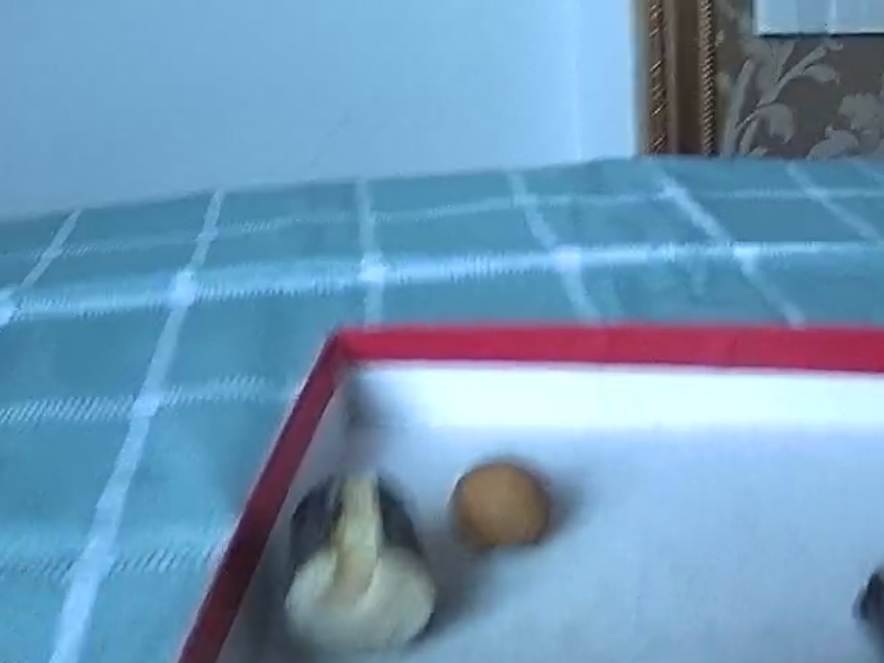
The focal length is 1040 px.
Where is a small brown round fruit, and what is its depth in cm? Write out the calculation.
Position in the image: (503, 508)
Opposite edges: (451, 504), (548, 504)
Apparent size = 548 - 451 = 97 px
Actual size ≈ 2.7 cm
Depth = focal length × actual size / apparent size = 1040 × 2.7 / 97 = 28.9 cm
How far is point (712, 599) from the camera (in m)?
0.257
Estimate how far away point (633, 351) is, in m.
0.333
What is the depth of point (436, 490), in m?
0.316
